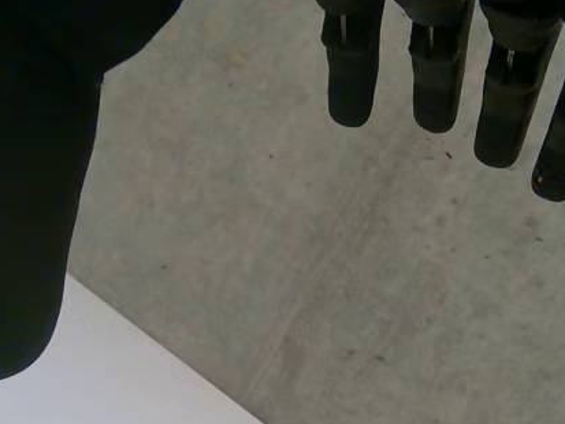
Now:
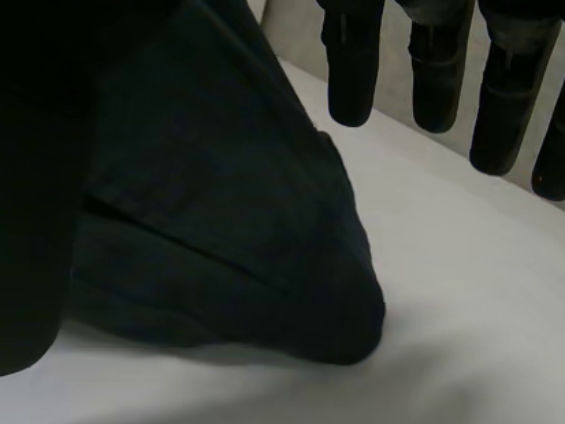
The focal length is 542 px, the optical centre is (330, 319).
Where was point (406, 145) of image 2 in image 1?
[115, 349]
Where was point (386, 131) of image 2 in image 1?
[99, 333]
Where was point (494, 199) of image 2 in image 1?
[183, 409]
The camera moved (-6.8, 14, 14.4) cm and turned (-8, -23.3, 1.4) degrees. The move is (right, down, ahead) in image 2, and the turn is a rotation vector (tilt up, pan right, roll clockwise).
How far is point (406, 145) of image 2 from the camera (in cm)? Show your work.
Same point in image 1: (115, 349)
Lens distortion: small
With the camera's turn undone = (115, 349) rotated by (8, 23.3, -1.4) degrees = (346, 275)
Parallax in y = 275 - 145 = 130 px
Pixels from centre = 275 - 319 = -44 px
Depth = (focal length × move down - pixels from centre × move ahead) / parallax = (542 × 14 - (-44) × 14.4) / 130 = (7588 - (-633.6)) / 130 = 8221.6 / 130 = 63.2 cm
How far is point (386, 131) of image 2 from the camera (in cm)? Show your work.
Same point in image 1: (99, 333)
Lens distortion: small
With the camera's turn undone = (99, 333) rotated by (8, 23.3, -1.4) degrees = (331, 261)
Parallax in y = 261 - 131 = 130 px
Pixels from centre = 261 - 319 = -58 px
Depth = (focal length × move down - pixels from centre × move ahead) / parallax = (542 × 14 - (-58) × 14.4) / 130 = (7588 - (-835.2)) / 130 = 8423.2 / 130 = 64.8 cm
